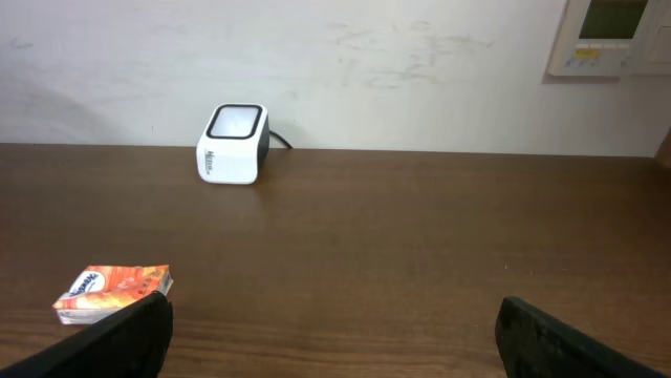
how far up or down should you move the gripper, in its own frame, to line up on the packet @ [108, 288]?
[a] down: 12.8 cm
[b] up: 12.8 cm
a
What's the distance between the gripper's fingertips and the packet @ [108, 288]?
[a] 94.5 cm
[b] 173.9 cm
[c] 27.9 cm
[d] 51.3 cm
c
